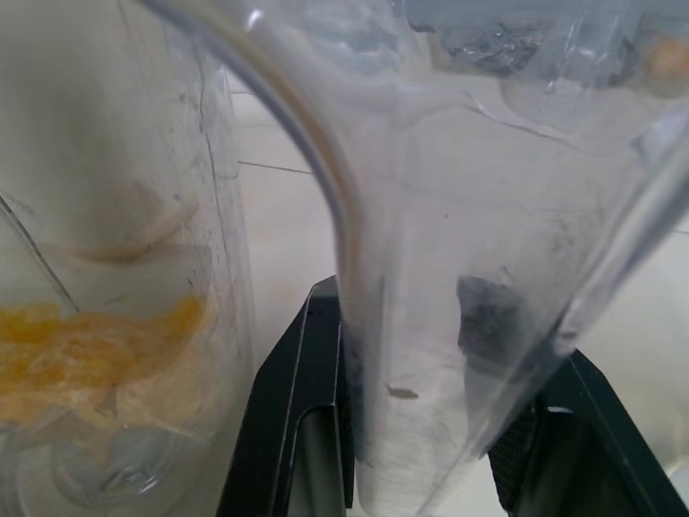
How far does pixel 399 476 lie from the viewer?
0.264 feet

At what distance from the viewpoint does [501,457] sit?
71mm

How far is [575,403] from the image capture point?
0.062 meters

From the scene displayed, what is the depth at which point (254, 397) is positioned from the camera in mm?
62

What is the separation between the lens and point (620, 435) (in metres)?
0.060

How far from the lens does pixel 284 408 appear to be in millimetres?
59

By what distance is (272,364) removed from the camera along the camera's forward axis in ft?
0.216

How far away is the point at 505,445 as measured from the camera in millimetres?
68

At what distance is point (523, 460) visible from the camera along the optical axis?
6.5 cm
